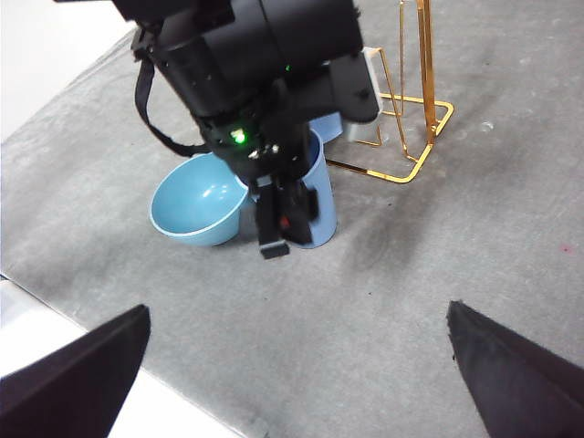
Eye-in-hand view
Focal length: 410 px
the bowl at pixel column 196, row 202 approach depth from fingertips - 35.9 cm
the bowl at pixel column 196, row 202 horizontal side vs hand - left
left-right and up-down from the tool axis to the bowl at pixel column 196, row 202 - 12.2 cm left, 8.8 cm down
